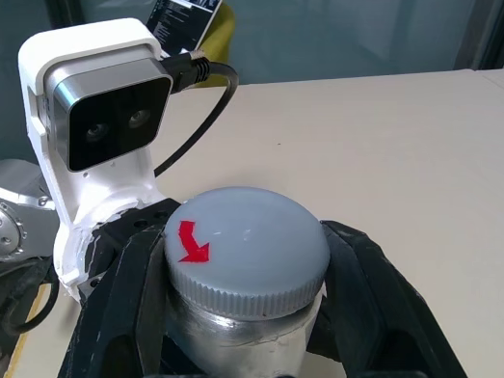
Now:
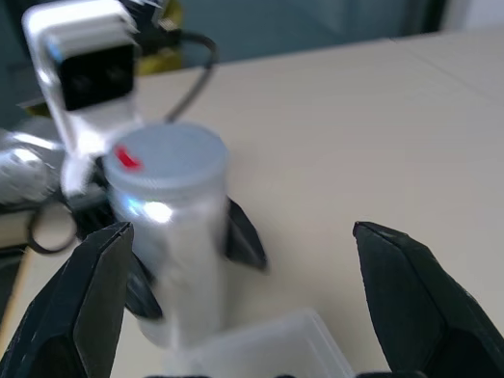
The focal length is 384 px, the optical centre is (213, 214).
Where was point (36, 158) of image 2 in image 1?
[3, 216]
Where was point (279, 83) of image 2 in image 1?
[322, 116]
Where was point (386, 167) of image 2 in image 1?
[448, 242]
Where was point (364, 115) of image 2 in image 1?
[420, 166]
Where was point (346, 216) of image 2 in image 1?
hidden
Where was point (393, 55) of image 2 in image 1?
[455, 94]
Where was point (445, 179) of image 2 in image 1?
out of view
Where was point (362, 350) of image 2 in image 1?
out of view
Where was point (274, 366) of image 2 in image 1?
out of view
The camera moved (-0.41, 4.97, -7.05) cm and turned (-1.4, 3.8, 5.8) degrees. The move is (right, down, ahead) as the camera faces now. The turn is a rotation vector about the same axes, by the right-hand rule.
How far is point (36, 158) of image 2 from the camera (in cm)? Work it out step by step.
Match in image 1: (3, 216)
Lens distortion: small
Without the rotation = (3, 216) rotated by (1.4, -3.8, -5.8) degrees = (-30, 230)
Disparity in y = 230 - 158 = 72 px
Pixels from centre = 230 - 214 = 16 px
Depth = (focal length * move down - pixels from centre * move ahead) / disparity = (384 * 4.97 - 16 * (-7.05)) / 72 = (1908.48 - (-112.8)) / 72 = 2021.28 / 72 = 28.1 cm
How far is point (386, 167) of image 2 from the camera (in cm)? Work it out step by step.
Match in image 1: (448, 242)
Lens distortion: small
Without the rotation = (448, 242) rotated by (1.4, -3.8, -5.8) degrees = (415, 210)
Disparity in y = 210 - 167 = 43 px
Pixels from centre = 210 - 214 = -4 px
Depth = (focal length * move down - pixels from centre * move ahead) / disparity = (384 * 4.97 - (-4) * (-7.05)) / 43 = (1908.48 - 28.2) / 43 = 1880.28 / 43 = 43.7 cm
